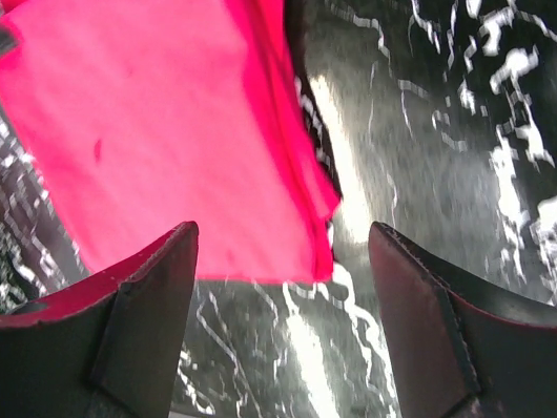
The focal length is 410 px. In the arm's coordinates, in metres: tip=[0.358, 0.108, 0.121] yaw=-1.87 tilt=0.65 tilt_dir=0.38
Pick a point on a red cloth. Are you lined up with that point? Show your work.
Red cloth: at (146, 90)
Going straight down, the gripper lands at: (364, 148)
Offset right in the picture: about -0.130 m
Offset up in the picture: about 0.031 m
Picture right, in the arm's axes = (cos(yaw), sin(yaw)) = (cos(-1.87), sin(-1.87)) = (-0.295, -0.956)
Picture up, in the arm's axes = (-sin(yaw), cos(yaw)) = (0.956, -0.295)
Move = offset right * picture right + offset up * picture up = -0.130 * (-0.295, -0.956) + 0.031 * (0.956, -0.295) = (0.068, 0.115) m
Goal = tip + move = (0.358, 0.108) + (0.068, 0.115) = (0.426, 0.223) m
Length of the move = sqrt(0.068^2 + 0.115^2) = 0.134 m
Lined up (within 0.02 m)? 0.134 >= 0.02, so no
